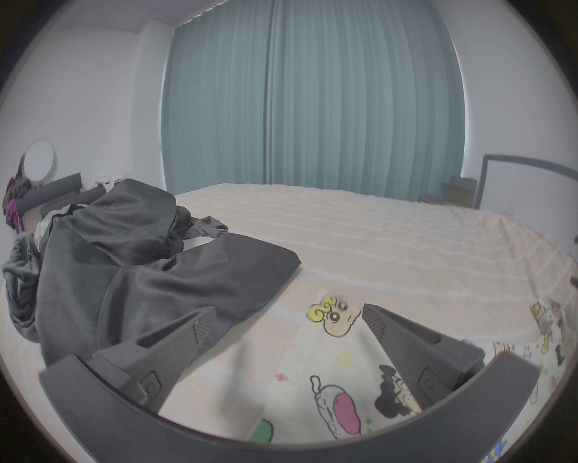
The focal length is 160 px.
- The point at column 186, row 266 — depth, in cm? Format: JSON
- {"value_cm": 14.6}
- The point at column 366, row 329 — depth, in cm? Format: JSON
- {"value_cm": 11.7}
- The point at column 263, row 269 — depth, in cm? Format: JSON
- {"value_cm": 16.5}
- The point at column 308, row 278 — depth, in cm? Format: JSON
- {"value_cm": 19.8}
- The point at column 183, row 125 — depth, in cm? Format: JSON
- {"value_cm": 141.3}
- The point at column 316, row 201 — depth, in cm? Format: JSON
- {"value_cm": 61.5}
